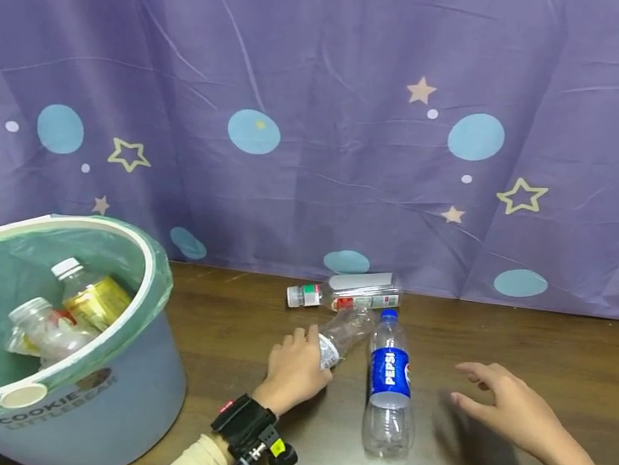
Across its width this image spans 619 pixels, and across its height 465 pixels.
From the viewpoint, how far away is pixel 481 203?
0.593m

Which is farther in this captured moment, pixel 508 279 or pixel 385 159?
pixel 508 279

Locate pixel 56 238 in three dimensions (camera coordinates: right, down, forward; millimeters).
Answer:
(-312, 8, 508)

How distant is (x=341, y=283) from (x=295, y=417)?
272 mm

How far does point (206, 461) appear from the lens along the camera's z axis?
40.7cm

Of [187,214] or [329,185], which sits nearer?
[329,185]

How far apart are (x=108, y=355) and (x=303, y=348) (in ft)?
0.819

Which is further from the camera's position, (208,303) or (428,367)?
(208,303)

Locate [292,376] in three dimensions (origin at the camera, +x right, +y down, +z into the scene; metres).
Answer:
(-0.020, 0.196, 0.486)

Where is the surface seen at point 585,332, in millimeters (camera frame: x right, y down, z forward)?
(495, 199, 688)

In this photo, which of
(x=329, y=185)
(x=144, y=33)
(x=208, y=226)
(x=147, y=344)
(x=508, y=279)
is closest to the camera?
(x=147, y=344)

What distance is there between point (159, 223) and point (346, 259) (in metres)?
0.361

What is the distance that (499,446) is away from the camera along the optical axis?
0.532 meters

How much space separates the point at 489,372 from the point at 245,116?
18.81 inches

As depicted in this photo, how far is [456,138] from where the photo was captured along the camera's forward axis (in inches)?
20.92

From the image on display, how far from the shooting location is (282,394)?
46.0 centimetres

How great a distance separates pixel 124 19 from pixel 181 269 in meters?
0.487

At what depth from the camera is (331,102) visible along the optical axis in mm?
501

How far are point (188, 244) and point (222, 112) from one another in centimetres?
32.7

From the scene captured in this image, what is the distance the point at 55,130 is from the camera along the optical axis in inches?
21.43

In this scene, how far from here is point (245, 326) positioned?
69.6 cm

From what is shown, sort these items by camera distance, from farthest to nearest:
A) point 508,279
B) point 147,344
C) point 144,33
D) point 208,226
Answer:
point 208,226
point 508,279
point 144,33
point 147,344

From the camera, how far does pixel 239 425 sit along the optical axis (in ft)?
1.411
